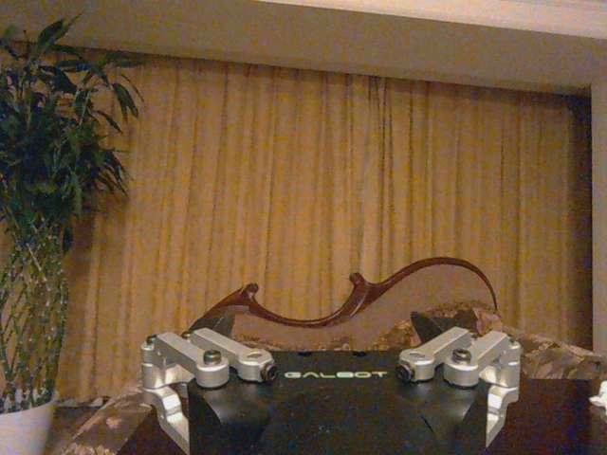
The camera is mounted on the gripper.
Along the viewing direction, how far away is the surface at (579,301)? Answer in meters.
I'd say 2.722 meters.
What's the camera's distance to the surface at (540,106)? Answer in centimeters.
It's about 281.0 centimeters away.
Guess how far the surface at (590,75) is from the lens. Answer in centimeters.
Its depth is about 239.0 centimeters.
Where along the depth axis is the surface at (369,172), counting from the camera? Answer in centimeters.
Somewhere near 261.0 centimeters.
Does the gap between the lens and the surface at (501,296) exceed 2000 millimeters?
yes
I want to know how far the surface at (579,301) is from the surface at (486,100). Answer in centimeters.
It's about 163.8 centimeters.
